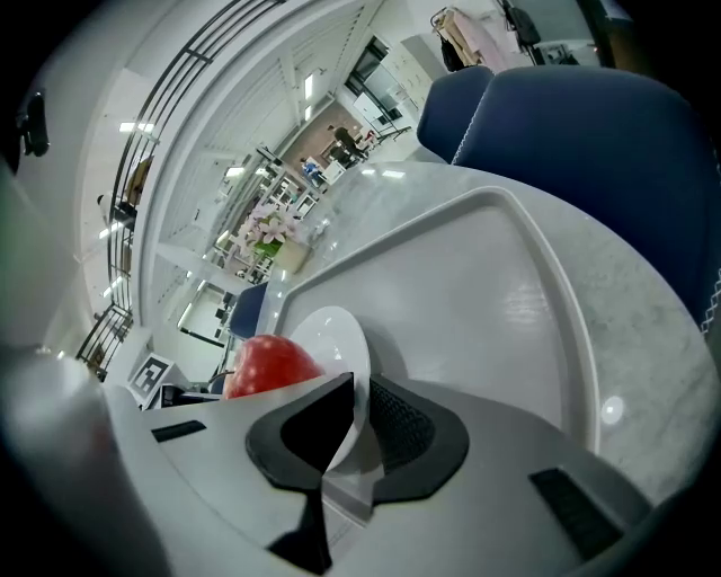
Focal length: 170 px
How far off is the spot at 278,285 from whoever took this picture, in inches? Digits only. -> 22.6
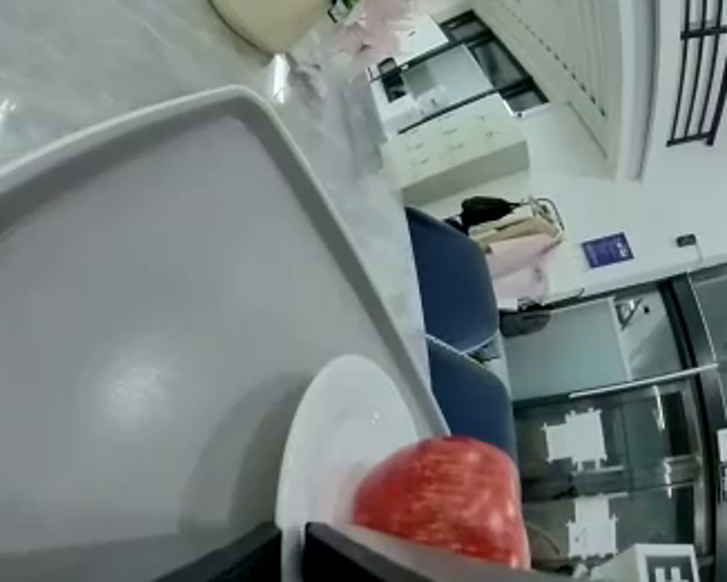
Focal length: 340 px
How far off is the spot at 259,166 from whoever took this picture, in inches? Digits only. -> 7.7
